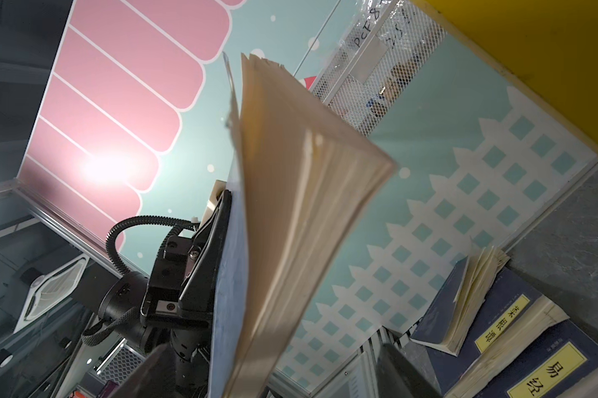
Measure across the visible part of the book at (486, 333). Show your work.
Real span ~ 18.3 cm
Edges: (436, 376), (538, 291)
Apparent span = sqrt((538 - 436)**2 + (376 - 291)**2) = 133 px
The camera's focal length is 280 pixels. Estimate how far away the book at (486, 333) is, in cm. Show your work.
Distance from the camera = focal length * real span / apparent span = 280 * 18.3 / 133 = 38.5 cm
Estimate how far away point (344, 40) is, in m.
0.464
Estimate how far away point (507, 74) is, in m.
0.172
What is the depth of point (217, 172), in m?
0.617
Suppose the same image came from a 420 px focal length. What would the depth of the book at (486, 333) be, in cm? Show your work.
Distance from the camera = focal length * real span / apparent span = 420 * 18.3 / 133 = 57.8 cm
